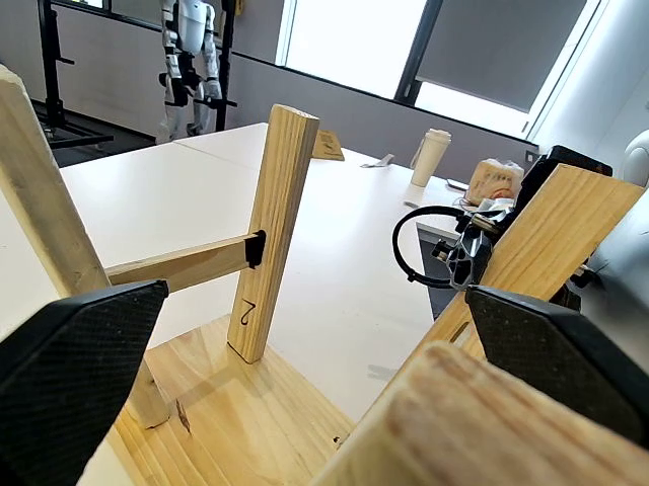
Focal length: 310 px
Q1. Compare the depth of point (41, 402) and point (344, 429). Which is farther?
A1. point (344, 429)

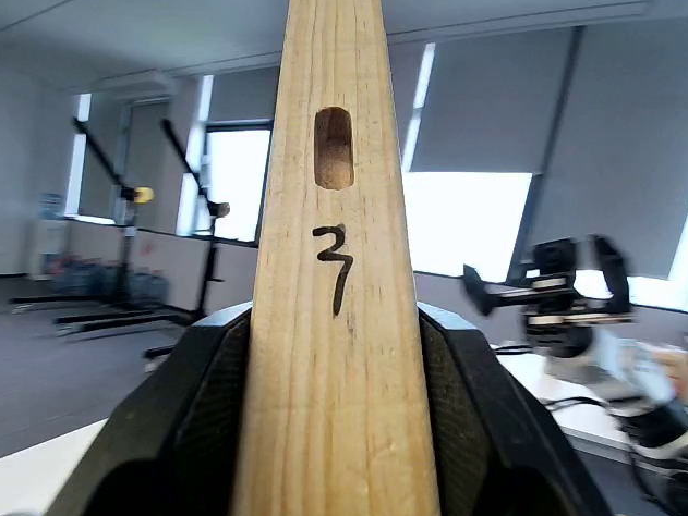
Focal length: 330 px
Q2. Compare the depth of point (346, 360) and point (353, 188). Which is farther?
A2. point (353, 188)

